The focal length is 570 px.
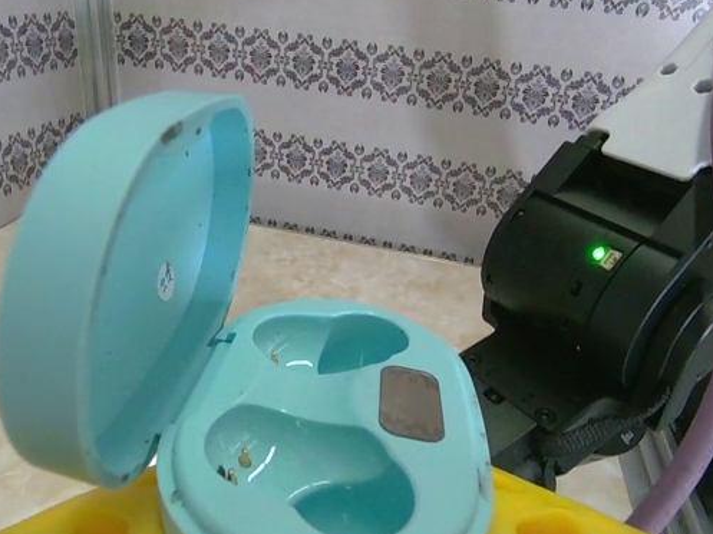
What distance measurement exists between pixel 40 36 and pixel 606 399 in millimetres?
766

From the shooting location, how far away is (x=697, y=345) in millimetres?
192

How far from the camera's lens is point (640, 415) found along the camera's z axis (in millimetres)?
212

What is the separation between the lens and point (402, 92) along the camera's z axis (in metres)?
0.74

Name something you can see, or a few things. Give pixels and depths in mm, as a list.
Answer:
- open light-blue plastic charging case (330,454): 71 mm

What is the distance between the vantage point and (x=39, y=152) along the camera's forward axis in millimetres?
725

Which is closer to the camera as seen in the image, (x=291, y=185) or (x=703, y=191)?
(x=703, y=191)

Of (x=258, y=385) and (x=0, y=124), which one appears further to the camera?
(x=0, y=124)

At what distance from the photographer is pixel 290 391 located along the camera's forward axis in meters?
0.07

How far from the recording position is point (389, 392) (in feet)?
0.25

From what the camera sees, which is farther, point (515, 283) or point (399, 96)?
point (399, 96)

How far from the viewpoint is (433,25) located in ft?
2.30

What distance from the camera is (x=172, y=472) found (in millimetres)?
62

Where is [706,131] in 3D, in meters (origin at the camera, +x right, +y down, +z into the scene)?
(0.122, -0.047, 0.205)

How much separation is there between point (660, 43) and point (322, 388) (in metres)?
0.74

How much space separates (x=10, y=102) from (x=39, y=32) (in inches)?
3.97

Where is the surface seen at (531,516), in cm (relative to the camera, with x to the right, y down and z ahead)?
(2.2, 3.1, 7.0)

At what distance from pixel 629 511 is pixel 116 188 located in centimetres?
46.6
